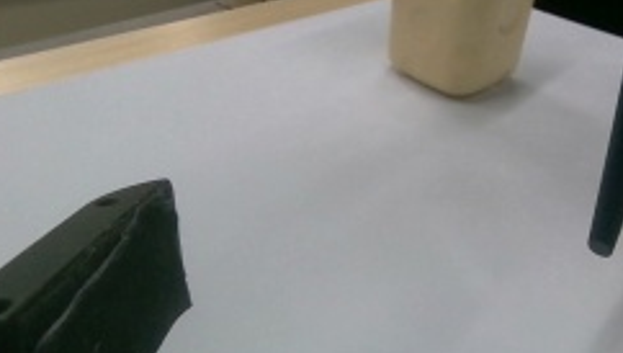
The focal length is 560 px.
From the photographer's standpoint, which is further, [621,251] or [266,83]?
[266,83]

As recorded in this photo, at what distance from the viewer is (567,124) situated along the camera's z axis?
363mm

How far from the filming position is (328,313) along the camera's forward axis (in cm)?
23.2

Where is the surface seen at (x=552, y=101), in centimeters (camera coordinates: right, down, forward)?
(17.8, -5.5, 39.1)

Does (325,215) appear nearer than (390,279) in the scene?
No

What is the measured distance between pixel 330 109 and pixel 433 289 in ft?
0.542

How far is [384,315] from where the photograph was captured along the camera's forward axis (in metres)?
0.231

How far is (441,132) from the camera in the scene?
35.1 cm

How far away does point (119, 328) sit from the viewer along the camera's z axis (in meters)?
0.078

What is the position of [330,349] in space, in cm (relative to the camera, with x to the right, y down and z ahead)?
(0.8, 6.6, 21.8)

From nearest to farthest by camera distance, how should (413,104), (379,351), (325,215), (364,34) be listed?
(379,351), (325,215), (413,104), (364,34)

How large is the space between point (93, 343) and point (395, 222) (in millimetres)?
217

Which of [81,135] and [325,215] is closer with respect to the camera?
[325,215]

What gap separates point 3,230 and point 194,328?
0.109 m

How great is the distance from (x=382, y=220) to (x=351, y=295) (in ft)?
0.172

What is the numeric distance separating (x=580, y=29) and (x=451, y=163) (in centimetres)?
30.0

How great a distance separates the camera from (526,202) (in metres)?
0.294

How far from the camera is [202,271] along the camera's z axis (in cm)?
25.1

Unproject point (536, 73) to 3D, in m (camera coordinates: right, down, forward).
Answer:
(0.182, -0.083, 0.429)

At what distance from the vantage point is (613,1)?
0.885 metres

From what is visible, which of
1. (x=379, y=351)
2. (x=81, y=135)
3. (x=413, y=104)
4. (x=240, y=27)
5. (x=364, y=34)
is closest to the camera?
(x=379, y=351)

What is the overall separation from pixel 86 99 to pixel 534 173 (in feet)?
0.923

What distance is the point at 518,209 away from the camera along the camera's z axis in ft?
0.947
